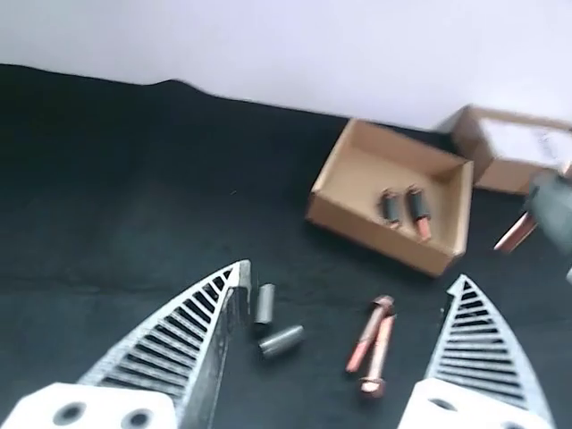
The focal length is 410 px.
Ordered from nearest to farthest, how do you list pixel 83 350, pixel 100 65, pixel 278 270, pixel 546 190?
1. pixel 546 190
2. pixel 83 350
3. pixel 278 270
4. pixel 100 65

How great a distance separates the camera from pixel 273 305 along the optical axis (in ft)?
1.17

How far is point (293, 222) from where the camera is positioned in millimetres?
422

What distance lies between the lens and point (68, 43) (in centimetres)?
46.7

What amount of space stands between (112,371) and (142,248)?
296 mm

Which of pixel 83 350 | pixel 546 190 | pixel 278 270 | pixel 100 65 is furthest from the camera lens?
pixel 100 65

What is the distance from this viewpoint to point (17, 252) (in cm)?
33.9

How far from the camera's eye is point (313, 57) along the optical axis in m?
0.49

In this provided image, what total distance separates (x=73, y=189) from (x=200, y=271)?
149mm

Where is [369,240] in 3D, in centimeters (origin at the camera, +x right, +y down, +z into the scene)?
(9.2, 3.1, 40.5)

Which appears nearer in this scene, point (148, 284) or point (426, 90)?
point (148, 284)

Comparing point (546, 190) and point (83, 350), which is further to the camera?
point (83, 350)

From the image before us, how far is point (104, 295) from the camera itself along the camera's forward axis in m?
0.33

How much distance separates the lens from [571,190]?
219mm

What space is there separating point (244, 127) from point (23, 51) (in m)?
0.27

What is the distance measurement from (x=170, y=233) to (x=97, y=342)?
0.11 metres

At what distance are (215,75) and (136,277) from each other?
279mm

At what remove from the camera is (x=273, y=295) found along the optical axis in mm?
351

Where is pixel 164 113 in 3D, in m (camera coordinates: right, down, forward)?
(-0.134, -0.114, 0.485)

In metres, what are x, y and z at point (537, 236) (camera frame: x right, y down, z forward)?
(0.304, 0.031, 0.476)

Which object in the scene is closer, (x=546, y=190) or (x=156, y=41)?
(x=546, y=190)

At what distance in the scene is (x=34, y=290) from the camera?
32.2cm
